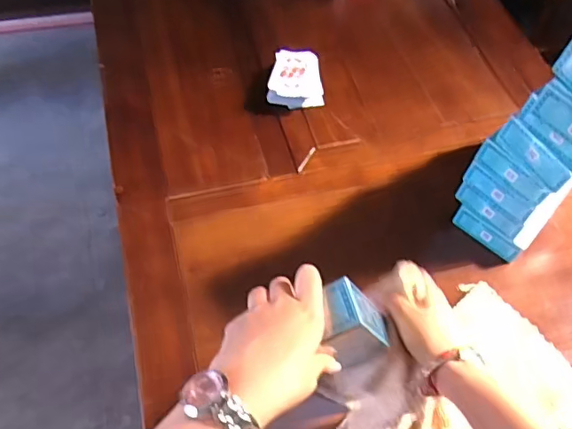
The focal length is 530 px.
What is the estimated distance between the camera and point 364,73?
0.897m

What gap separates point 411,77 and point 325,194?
30.3 centimetres

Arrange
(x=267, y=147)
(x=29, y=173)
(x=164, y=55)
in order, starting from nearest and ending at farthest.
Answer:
(x=267, y=147) → (x=164, y=55) → (x=29, y=173)

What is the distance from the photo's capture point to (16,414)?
4.069 feet

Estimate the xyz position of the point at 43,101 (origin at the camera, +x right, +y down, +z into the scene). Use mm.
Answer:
(-935, -437, 2071)

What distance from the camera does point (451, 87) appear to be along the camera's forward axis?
87.8 cm

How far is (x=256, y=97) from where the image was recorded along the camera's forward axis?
85.0 centimetres

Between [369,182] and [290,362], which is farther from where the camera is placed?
[369,182]

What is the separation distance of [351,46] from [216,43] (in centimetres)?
23.4

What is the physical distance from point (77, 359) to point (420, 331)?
1091mm

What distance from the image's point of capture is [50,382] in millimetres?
1273

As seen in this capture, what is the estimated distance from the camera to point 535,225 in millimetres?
740

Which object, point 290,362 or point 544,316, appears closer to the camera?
point 290,362

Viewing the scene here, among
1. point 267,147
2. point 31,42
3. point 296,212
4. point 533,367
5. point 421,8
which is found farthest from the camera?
point 31,42

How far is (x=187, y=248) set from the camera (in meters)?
0.688

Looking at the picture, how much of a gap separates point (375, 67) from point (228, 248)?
431mm

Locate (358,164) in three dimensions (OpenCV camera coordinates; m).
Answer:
(0.107, -0.073, 0.777)

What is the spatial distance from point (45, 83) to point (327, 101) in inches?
64.03

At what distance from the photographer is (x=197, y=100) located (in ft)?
2.748

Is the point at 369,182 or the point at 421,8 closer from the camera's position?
the point at 369,182

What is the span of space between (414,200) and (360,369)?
37.1cm

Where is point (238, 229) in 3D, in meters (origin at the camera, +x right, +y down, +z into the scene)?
(-0.064, 0.019, 0.709)

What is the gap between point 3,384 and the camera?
127.6cm
